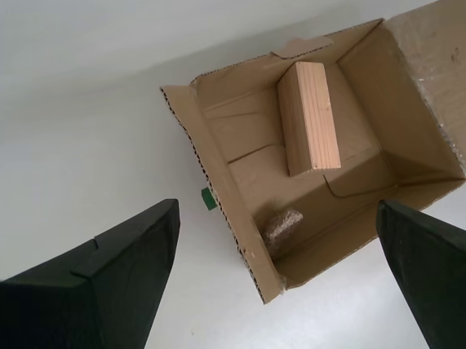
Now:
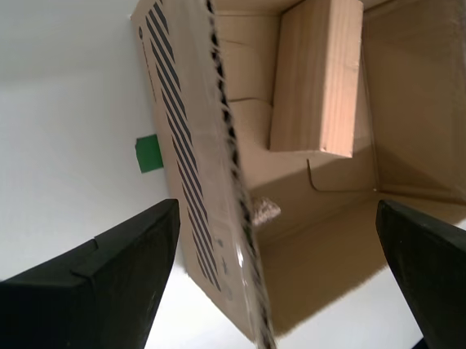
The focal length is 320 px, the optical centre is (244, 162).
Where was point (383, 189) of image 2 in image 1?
[401, 183]
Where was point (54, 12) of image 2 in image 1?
[143, 132]
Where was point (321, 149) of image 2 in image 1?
[314, 168]
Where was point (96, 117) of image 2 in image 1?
[175, 182]
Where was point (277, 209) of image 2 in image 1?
[299, 215]
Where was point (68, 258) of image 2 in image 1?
on the gripper
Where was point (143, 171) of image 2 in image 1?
[209, 209]
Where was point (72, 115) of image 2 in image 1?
[162, 185]
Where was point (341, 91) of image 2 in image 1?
[320, 126]
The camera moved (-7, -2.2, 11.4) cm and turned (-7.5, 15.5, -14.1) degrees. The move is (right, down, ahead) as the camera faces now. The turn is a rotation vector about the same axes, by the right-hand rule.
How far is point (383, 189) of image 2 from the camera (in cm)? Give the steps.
Match in image 1: (401, 183)
Lens distortion: small
Without the rotation = (401, 183) rotated by (7.5, -15.5, 14.1) degrees = (300, 165)
Disparity in x = 300 - 383 = -83 px
Pixels from centre = 300 - 244 = 56 px
Depth = (focal length * move right - pixels from centre * move ahead) / disparity = (320 * (-7) - 56 * 11.4) / (-83) = (-2240 - 638.4) / (-83) = -2878.4 / (-83) = 34.7 cm
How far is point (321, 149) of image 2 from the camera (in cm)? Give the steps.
Match in image 1: (314, 168)
Lens distortion: small
Without the rotation = (314, 168) rotated by (7.5, -15.5, 14.1) degrees = (229, 133)
Disparity in x = 229 - 321 = -92 px
Pixels from centre = 229 - 244 = -15 px
Depth = (focal length * move right - pixels from centre * move ahead) / disparity = (320 * (-7) - (-15) * 11.4) / (-92) = (-2240 - (-171)) / (-92) = -2069 / (-92) = 22.5 cm
